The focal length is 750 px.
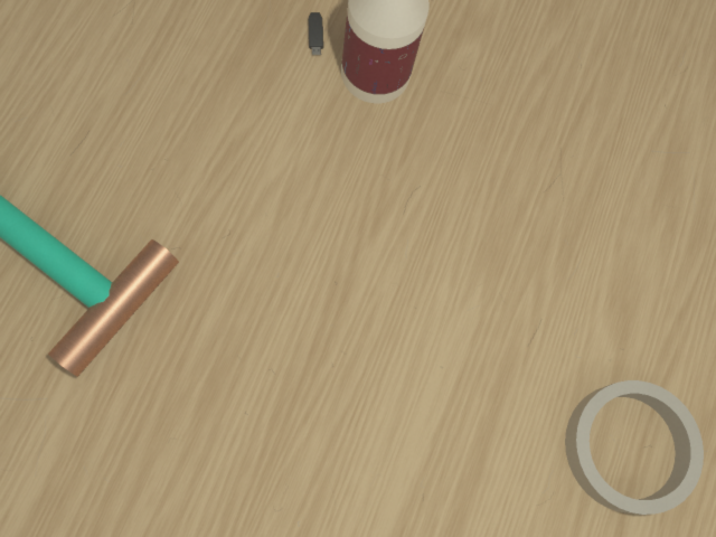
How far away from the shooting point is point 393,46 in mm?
553

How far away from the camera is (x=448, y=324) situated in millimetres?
585

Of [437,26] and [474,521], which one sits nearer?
[474,521]

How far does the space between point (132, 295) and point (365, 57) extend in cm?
25.0

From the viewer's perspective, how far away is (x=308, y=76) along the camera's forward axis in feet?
2.088

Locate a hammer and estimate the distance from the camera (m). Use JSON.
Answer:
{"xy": [86, 285], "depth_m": 0.546}

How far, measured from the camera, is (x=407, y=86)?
64.1 cm

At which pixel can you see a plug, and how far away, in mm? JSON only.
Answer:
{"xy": [316, 33], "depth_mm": 642}

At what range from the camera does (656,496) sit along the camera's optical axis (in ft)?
1.805

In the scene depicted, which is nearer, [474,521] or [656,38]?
[474,521]

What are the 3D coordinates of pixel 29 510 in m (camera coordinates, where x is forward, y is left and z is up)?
(0.524, 0.229, -0.169)

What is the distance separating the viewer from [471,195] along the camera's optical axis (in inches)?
24.32

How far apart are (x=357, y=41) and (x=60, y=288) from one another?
291mm

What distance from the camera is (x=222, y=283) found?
0.580m

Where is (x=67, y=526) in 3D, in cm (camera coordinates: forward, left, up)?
(52.3, 20.2, -18.0)

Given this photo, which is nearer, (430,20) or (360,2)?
(360,2)

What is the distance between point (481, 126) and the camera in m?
0.636

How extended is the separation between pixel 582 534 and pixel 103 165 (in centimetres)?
46.3

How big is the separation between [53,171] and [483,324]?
1.183 feet
